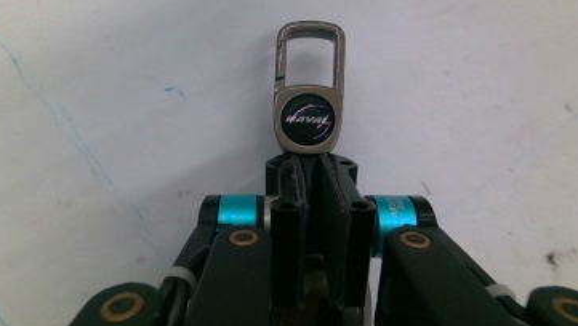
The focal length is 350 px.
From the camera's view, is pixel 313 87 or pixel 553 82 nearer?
pixel 313 87

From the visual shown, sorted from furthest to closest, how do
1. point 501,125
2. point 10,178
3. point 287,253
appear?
1. point 501,125
2. point 10,178
3. point 287,253

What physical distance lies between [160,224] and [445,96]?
112 millimetres

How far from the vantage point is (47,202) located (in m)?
0.11

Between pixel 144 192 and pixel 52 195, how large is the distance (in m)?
0.03

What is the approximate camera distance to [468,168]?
0.431 ft

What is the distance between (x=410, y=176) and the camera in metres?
0.13

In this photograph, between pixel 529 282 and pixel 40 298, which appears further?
pixel 529 282

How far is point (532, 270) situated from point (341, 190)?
0.10 m

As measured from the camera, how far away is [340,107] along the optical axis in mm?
92

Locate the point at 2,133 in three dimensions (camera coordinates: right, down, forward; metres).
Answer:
(-0.093, -0.010, 0.108)

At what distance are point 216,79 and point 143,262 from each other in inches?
2.65

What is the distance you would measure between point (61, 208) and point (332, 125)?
92 mm

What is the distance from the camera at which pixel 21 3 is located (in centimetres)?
11.0

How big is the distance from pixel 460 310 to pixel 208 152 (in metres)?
0.09

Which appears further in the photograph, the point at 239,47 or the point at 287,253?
the point at 239,47

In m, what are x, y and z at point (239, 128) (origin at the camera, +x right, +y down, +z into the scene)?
(-0.017, -0.012, 0.119)

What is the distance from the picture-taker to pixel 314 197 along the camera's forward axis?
0.09 meters

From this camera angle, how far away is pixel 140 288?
59mm

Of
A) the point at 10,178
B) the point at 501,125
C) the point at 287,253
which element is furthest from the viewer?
the point at 501,125

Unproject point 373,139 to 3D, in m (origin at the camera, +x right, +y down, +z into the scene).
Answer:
(0.030, -0.008, 0.126)

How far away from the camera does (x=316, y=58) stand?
0.405ft

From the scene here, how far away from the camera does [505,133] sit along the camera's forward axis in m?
0.13
